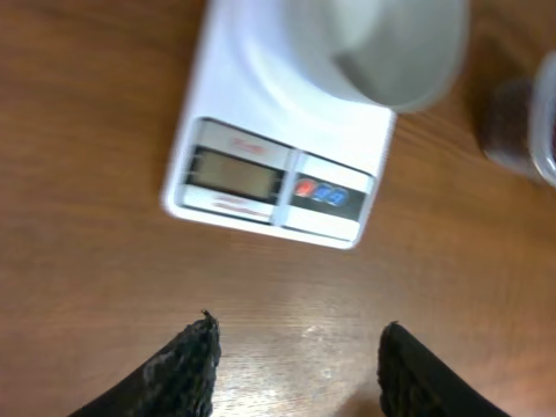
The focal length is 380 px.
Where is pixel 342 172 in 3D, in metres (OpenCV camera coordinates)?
(0.048, -0.027, 0.276)

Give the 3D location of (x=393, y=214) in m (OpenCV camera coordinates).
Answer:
(0.105, 0.006, 0.334)

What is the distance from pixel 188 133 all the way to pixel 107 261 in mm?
89

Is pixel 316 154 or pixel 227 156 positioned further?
pixel 316 154

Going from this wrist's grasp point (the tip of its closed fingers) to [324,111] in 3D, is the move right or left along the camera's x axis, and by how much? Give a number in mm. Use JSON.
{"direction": "right", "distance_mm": 25}

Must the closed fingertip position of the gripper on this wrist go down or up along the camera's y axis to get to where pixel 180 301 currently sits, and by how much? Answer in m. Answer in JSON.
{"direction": "down", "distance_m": 0.027}

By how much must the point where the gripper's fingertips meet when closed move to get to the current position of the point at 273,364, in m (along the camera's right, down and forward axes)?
(-0.009, 0.086, 0.195)

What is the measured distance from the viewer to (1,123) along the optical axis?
200 mm

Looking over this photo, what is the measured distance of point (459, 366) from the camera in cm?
40.5

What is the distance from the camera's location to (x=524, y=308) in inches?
18.13

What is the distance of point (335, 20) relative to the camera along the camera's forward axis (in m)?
0.238

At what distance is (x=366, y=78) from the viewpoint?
0.818ft

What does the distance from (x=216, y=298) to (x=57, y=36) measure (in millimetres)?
179

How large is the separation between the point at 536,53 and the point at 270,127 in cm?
38.3

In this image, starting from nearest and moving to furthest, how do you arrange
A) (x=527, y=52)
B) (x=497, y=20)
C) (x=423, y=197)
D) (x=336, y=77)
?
(x=336, y=77), (x=423, y=197), (x=497, y=20), (x=527, y=52)

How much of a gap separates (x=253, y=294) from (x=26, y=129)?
6.67 inches

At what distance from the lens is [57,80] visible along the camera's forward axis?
20.9 centimetres

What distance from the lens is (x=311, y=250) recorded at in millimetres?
296

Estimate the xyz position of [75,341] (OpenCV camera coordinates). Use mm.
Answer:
(-116, 77, 225)

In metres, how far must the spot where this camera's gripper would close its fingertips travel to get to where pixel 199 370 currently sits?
0.028

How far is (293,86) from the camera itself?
0.232m

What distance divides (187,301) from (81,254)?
70 mm

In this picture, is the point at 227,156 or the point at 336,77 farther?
the point at 227,156

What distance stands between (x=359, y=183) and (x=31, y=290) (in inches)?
8.61

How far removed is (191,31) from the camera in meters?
0.238

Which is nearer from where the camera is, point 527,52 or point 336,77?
point 336,77

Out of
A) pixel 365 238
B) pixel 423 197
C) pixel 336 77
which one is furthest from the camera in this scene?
pixel 423 197
